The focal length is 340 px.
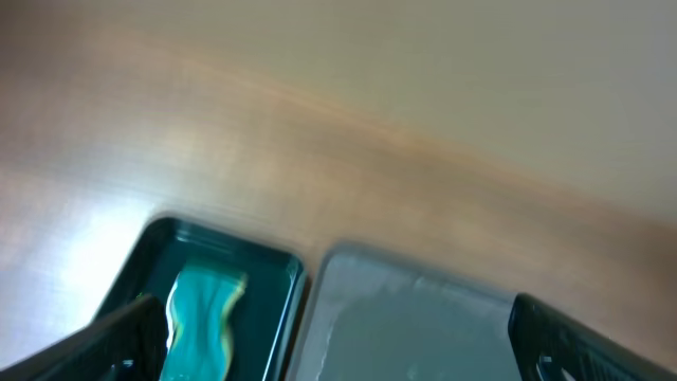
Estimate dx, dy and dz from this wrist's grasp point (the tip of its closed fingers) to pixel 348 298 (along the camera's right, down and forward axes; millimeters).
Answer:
(13, 103, 338)

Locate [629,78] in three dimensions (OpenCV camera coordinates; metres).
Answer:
(0.368, -0.141, 0.428)

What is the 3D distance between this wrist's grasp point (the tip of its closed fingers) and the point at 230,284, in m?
0.31

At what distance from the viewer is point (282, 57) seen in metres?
0.51

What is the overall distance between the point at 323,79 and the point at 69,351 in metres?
0.51

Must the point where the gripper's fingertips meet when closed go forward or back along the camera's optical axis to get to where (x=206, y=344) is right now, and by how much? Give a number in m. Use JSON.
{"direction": "forward", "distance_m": 0.250}

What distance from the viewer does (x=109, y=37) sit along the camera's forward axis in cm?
53.6

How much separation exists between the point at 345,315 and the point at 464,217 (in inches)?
9.93

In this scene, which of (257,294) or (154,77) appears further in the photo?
(154,77)

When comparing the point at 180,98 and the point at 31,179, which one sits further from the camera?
the point at 180,98

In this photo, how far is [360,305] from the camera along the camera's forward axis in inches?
17.05

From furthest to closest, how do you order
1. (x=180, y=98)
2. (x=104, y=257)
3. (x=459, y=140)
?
1. (x=459, y=140)
2. (x=180, y=98)
3. (x=104, y=257)

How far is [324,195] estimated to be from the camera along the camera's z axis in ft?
1.64

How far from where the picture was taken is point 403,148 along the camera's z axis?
578 millimetres

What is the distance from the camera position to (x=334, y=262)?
451mm

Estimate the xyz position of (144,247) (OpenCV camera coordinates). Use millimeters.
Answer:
(-218, 63, 384)

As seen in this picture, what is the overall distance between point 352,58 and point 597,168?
45.2cm

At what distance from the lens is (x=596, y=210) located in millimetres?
626

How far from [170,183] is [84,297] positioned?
0.525ft

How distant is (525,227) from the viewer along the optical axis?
0.56 meters

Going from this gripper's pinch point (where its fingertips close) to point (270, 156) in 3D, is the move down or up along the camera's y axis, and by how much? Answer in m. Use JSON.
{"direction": "up", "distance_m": 0.085}

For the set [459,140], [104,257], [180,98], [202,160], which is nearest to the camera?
[104,257]

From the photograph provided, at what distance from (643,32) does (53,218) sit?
70.4cm

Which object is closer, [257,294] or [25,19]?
[257,294]

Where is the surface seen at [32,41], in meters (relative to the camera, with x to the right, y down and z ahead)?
(-0.450, -0.219, 0.500)

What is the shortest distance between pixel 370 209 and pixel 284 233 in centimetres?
13.4

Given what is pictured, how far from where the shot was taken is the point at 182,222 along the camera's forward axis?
1.343ft
